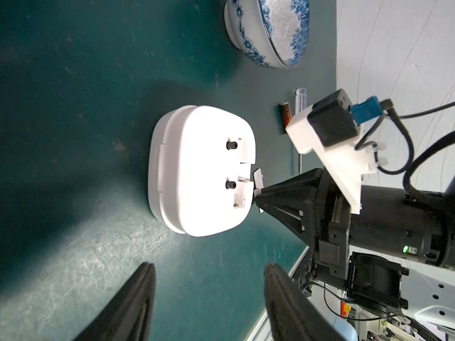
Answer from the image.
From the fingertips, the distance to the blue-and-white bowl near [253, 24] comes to 0.168 metres.
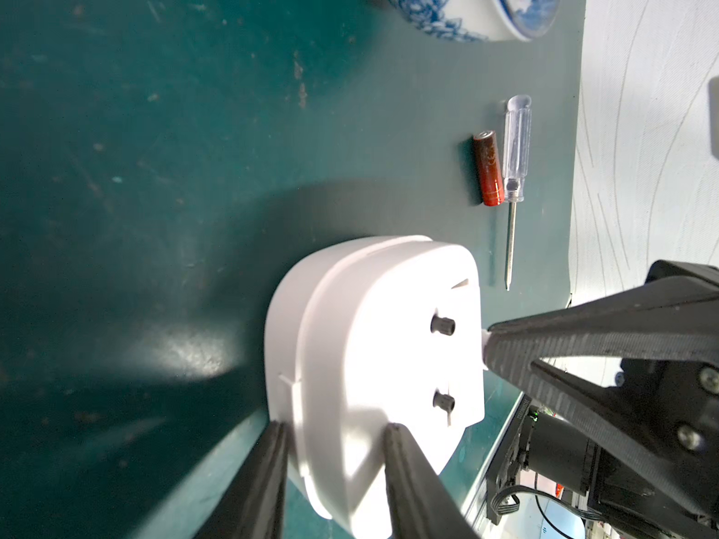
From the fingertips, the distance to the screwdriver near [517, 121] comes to 0.250 metres.
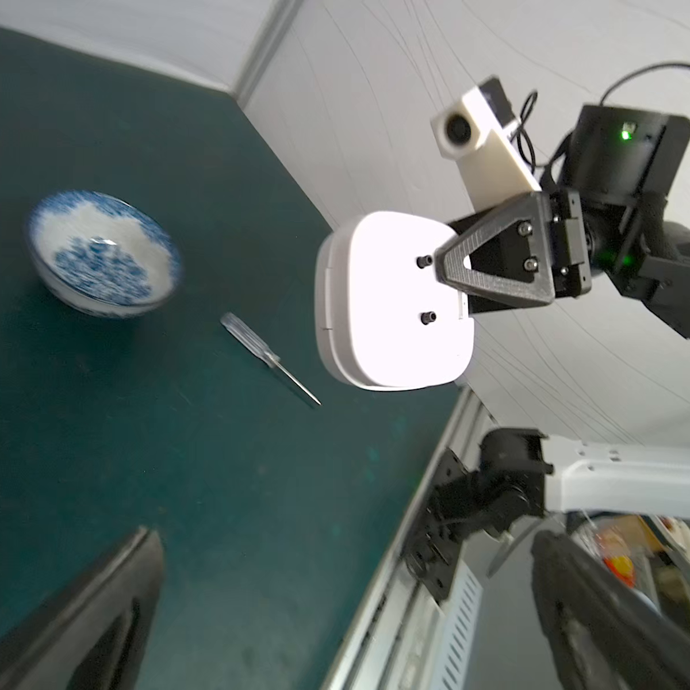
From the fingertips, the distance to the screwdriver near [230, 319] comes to 0.365 metres.
